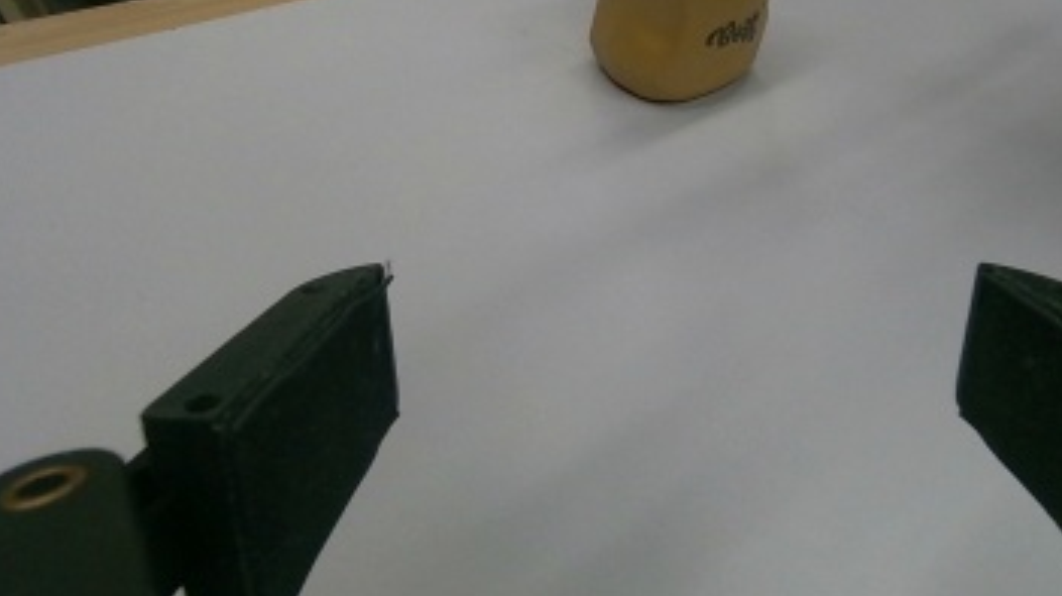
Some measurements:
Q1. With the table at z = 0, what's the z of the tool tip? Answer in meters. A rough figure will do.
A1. 0.08 metres.

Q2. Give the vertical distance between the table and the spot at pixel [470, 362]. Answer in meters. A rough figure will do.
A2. 0.00 metres.

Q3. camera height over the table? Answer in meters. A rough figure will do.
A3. 0.17 metres.

